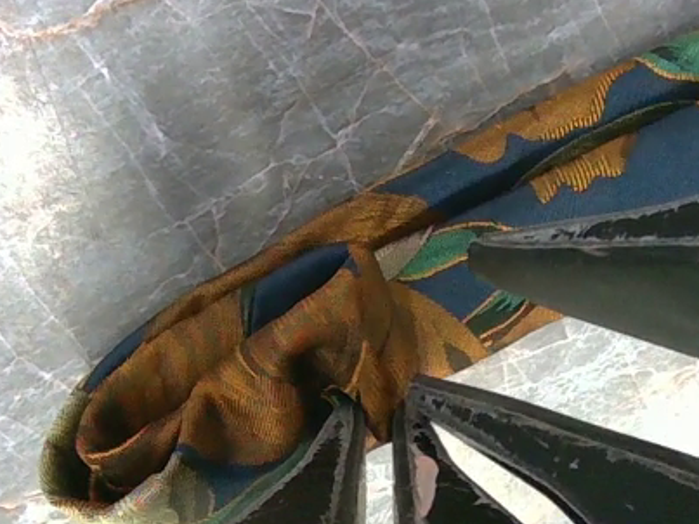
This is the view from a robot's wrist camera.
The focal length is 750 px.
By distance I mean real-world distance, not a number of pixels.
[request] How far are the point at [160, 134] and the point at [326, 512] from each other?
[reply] 80mm
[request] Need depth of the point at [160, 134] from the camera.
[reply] 139mm
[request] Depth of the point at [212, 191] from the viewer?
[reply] 145mm
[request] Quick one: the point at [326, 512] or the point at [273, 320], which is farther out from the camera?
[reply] the point at [273, 320]
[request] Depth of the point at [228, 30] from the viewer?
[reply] 136mm
